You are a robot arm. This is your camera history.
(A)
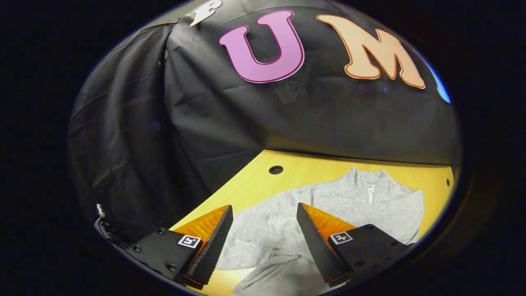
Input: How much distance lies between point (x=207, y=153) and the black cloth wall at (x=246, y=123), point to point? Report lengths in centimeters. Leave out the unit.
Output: 28.4
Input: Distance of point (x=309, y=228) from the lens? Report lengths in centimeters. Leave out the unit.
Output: 9.8
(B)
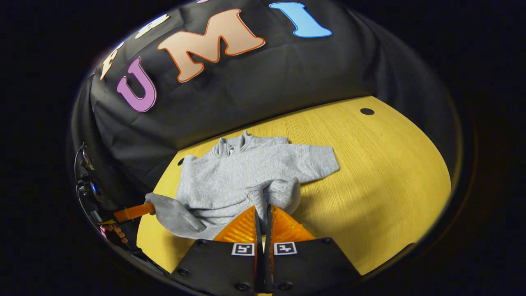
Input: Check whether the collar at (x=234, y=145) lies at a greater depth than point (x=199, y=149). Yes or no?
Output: no
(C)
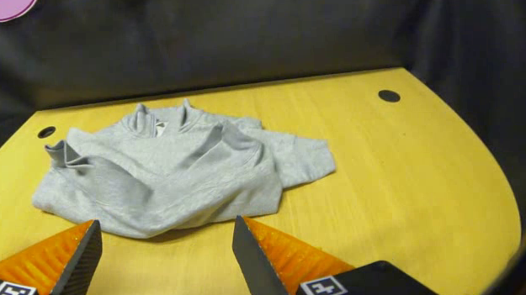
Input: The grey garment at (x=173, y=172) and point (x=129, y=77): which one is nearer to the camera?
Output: grey garment at (x=173, y=172)
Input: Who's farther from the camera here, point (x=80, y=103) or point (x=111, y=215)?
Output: point (x=80, y=103)
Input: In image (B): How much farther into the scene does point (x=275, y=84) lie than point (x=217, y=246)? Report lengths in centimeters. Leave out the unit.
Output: 37.7
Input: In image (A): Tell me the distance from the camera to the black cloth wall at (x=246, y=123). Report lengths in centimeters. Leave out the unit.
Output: 51.0
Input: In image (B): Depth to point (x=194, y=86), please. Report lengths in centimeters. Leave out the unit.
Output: 41.3
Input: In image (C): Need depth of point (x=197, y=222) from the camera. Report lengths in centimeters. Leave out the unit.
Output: 33.2
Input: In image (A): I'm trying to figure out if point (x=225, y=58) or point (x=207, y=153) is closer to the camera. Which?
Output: point (x=225, y=58)
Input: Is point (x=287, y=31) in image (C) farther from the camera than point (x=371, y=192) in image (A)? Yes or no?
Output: yes
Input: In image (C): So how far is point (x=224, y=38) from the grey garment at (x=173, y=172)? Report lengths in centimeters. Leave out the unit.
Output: 37.0
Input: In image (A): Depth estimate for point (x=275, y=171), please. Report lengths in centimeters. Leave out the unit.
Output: 48.9
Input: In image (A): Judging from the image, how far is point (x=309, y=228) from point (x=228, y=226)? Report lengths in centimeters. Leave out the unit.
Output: 8.2
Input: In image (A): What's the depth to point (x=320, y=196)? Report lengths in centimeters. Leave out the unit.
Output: 31.8
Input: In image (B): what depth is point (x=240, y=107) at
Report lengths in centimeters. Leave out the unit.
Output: 50.0
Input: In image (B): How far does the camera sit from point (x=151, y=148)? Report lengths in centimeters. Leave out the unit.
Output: 56.5
